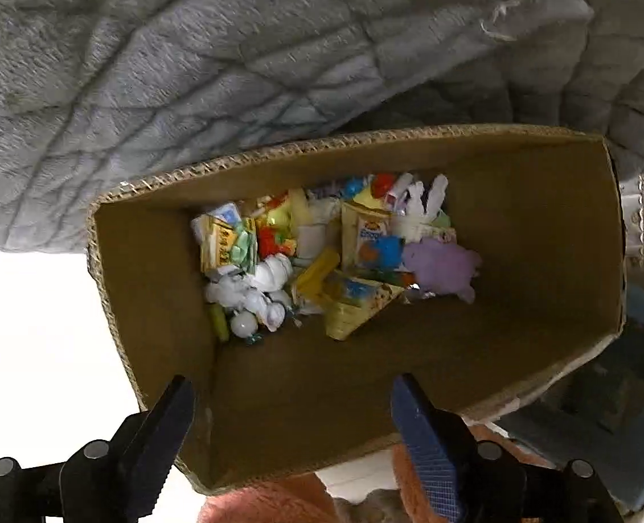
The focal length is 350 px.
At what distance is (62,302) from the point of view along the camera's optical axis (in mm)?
510

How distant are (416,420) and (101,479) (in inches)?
3.36

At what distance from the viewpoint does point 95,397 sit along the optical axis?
21.23 inches

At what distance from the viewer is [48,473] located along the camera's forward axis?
2.14 inches

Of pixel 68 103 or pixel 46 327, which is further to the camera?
pixel 46 327

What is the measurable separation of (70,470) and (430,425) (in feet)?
0.301

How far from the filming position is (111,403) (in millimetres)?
548

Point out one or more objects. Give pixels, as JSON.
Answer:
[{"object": "cardboard box", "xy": [549, 199]}]

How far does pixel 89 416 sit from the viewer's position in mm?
537

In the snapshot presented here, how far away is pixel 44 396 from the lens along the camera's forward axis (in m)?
0.510

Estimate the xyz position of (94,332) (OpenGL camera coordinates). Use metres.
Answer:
(-0.413, -0.122, -0.530)

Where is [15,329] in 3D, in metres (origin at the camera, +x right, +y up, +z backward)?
(-0.605, -0.119, -0.486)

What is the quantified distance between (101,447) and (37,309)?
0.649m

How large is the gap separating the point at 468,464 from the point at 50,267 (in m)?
0.682

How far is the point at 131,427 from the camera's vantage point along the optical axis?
0.271 feet

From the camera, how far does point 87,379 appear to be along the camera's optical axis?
0.533 metres

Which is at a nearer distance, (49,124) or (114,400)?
(49,124)
